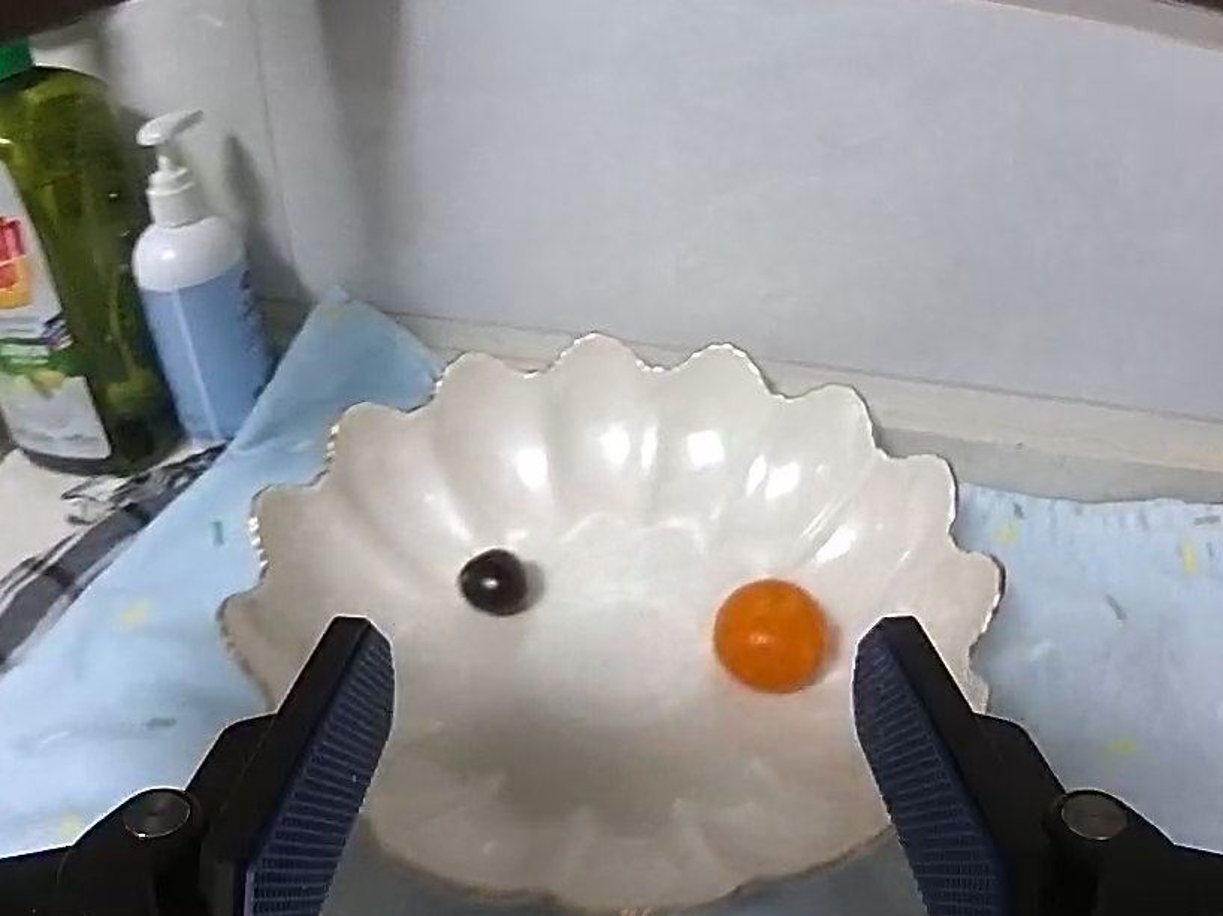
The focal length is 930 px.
Q1. Which way, left or right in the camera's view, would the small orange fruit near (772, 625) move if kicked on the side turned away from the dark berry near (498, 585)?
A1. left

Q2. Of the dark berry or the small orange fruit near (772, 625), which would a left-moving sweep hit last?
A2. the dark berry

